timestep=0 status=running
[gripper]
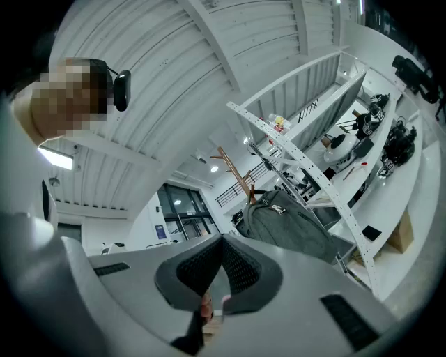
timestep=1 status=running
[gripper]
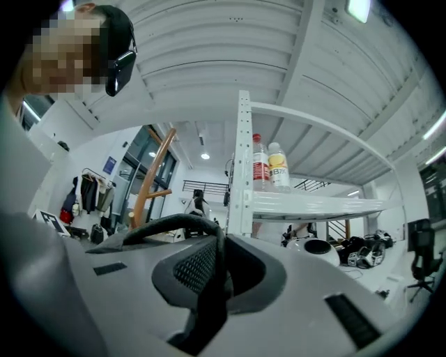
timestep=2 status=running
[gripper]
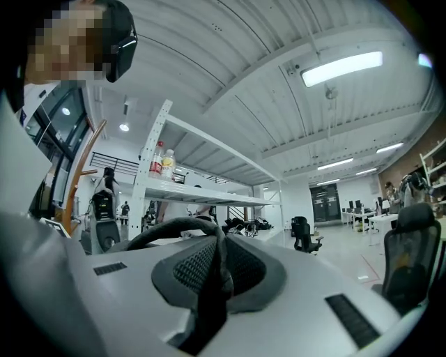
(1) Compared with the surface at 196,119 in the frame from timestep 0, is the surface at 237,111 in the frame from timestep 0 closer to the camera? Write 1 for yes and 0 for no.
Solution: 1
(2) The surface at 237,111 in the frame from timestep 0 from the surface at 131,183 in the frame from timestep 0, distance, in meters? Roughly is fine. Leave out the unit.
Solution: 2.2
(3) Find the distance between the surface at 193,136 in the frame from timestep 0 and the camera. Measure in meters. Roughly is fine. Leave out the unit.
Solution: 1.8
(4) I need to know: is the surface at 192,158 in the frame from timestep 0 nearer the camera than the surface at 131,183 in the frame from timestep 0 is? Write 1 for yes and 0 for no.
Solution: 0
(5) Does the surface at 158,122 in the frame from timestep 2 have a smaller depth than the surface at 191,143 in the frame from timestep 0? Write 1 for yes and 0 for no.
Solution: 1
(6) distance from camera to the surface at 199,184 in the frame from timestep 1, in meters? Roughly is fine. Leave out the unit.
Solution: 6.6
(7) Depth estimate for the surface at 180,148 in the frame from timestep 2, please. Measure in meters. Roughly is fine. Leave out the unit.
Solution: 0.9
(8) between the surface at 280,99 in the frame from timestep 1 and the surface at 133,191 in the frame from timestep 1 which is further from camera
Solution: surface at 133,191 in the frame from timestep 1
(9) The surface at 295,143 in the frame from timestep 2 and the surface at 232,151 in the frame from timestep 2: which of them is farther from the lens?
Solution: surface at 295,143 in the frame from timestep 2
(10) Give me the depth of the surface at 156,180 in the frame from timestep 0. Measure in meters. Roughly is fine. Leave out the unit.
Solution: 1.9
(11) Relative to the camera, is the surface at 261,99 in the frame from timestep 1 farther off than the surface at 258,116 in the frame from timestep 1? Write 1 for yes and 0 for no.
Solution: 1
